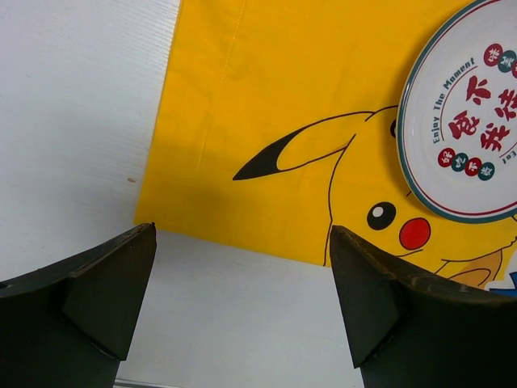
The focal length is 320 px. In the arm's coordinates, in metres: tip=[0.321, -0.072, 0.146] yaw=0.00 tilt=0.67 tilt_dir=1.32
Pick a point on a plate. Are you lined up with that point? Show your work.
Plate: at (456, 120)
Spot straight below the gripper: (218, 180)
Offset right in the picture ≈ 0.219 m
Offset up in the picture ≈ 0.051 m
Picture right, in the arm's axes = (cos(yaw), sin(yaw)) = (cos(0.00), sin(0.00)) = (1.000, 0.000)
Picture up, in the arm's axes = (-sin(yaw), cos(yaw)) = (0.000, 1.000)
Move = offset right × picture right + offset up × picture up = 0.219 × (1.000, 0.000) + 0.051 × (0.000, 1.000) = (0.219, 0.051) m
New position = tip + move = (0.321, -0.072) + (0.219, 0.051) = (0.540, -0.021) m
Length of the move = √(0.219² + 0.051²) = 0.225 m
Lined up (within 0.02 m)? 0.225 ≥ 0.02, so no
